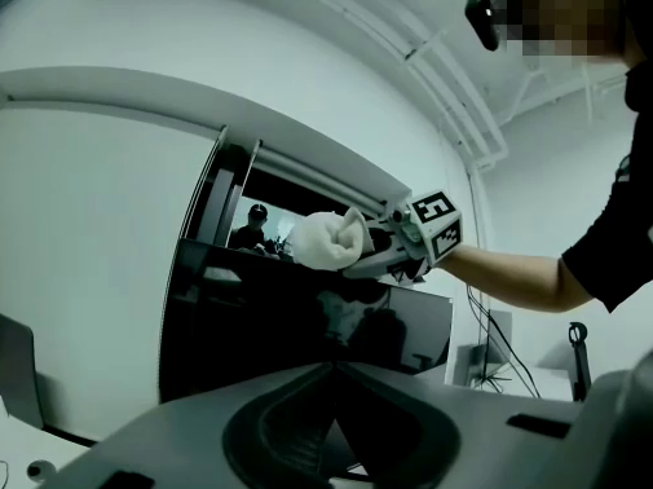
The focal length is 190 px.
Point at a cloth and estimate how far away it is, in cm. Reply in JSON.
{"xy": [329, 241], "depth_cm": 23.4}
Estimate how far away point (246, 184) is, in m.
0.709
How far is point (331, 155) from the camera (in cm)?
72.2
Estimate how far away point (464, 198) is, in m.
1.398
